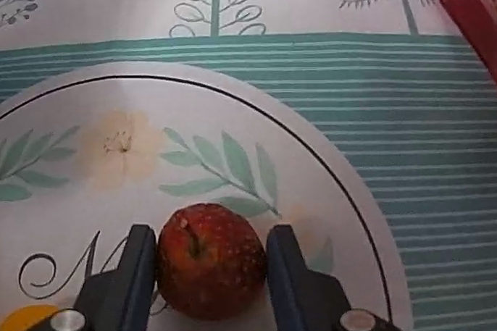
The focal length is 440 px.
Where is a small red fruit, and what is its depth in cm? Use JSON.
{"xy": [210, 256], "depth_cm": 10.9}
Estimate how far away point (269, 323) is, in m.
0.12
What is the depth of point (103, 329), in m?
0.08
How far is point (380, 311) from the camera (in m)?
0.12
